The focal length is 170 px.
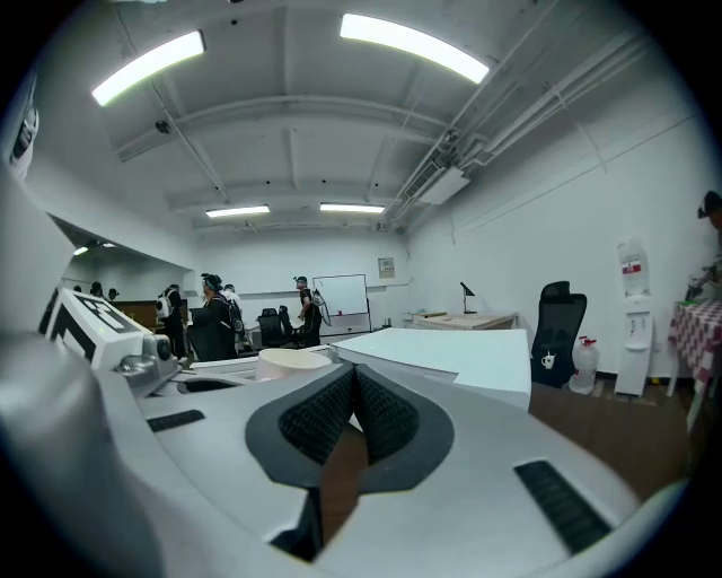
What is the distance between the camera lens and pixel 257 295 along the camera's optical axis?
3.88m

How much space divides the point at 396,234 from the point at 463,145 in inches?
120.66

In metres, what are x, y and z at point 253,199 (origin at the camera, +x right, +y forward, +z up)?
(-2.057, 2.878, 1.657)

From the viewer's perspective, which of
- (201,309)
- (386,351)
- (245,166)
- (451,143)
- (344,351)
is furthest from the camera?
(245,166)

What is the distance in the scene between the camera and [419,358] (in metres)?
0.29

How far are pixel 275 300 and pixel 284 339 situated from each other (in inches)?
40.42

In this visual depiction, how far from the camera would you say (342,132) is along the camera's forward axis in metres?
2.01

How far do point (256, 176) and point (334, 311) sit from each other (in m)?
3.16

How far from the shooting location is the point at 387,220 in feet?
14.19

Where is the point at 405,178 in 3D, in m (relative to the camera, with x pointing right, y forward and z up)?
(0.985, 3.098, 2.121)

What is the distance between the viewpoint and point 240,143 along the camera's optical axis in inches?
72.05

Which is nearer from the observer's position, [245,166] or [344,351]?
[344,351]

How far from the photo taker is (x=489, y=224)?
87.00 inches

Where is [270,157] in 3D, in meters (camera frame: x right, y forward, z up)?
(-1.428, 2.251, 2.061)

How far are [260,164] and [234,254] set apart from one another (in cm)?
243.4

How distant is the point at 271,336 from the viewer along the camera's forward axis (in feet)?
10.90

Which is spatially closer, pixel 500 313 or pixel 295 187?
pixel 500 313

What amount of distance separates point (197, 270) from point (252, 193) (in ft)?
8.61

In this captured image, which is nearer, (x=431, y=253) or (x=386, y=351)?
(x=386, y=351)

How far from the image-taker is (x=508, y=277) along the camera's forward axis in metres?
1.97

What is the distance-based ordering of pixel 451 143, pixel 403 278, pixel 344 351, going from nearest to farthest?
pixel 344 351 < pixel 451 143 < pixel 403 278

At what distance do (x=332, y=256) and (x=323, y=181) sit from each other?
1.86 m

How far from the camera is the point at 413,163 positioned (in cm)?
264.7
